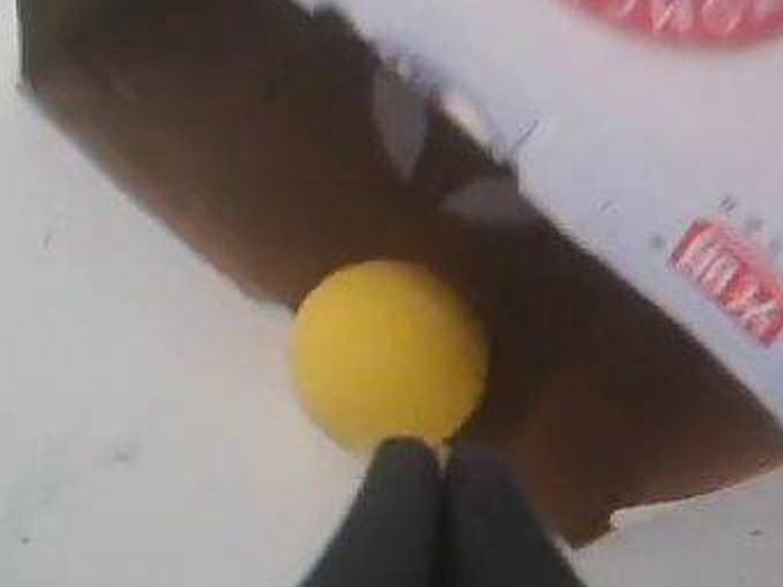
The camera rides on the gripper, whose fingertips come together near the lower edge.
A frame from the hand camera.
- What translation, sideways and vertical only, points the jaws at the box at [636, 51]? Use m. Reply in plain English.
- 0.047m to the right and 0.027m up, roughly.
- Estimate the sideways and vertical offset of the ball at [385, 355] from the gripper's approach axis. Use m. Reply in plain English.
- Move the gripper 0.017m to the left and 0.059m down.
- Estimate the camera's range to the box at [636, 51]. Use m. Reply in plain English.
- About 0.280m from the camera.
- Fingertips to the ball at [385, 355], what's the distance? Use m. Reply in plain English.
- 0.198m away.
